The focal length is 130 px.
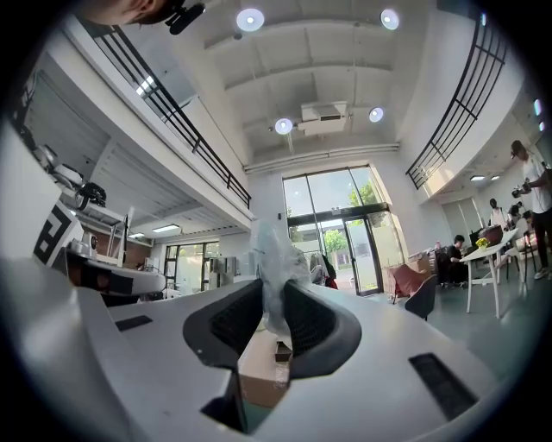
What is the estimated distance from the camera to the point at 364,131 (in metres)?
4.315

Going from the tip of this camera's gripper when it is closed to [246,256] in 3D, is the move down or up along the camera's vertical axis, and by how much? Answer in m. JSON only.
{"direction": "down", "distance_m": 1.103}

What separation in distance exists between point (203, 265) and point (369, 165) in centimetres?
768.0

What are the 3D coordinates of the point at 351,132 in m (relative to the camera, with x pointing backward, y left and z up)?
(-4.442, -3.187, 3.579)

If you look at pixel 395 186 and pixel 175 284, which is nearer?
pixel 395 186

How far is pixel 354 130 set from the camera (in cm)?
434.6

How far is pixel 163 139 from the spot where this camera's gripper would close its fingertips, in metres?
2.212

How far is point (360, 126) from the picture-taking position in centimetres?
413.2

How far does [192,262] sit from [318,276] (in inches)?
194.45

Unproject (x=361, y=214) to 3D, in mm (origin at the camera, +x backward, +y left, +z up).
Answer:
(-3843, -2847, 104)

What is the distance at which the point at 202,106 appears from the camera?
2527 mm

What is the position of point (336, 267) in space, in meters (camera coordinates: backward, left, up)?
(-3.563, -1.839, -1.488)

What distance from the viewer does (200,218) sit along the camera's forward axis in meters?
3.539

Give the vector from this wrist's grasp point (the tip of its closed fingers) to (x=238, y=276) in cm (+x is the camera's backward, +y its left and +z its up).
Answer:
(-336.2, 105.5, -163.8)

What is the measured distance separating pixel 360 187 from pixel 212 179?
4.740m

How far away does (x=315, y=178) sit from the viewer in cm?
478.8

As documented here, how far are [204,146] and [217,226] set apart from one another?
2.628 m

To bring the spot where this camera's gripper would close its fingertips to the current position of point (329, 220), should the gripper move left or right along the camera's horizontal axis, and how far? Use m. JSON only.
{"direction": "right", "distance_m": 1.788}

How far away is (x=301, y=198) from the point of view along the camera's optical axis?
4.584 m

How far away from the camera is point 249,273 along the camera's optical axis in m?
3.501

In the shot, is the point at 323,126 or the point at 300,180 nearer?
the point at 323,126

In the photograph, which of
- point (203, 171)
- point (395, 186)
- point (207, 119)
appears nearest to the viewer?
point (203, 171)

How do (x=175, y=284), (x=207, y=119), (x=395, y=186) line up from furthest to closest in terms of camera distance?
(x=175, y=284)
(x=395, y=186)
(x=207, y=119)

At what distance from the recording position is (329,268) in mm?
3102

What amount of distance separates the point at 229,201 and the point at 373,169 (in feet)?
16.982

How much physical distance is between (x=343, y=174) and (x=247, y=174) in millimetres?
3837

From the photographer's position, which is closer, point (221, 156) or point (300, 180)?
point (221, 156)
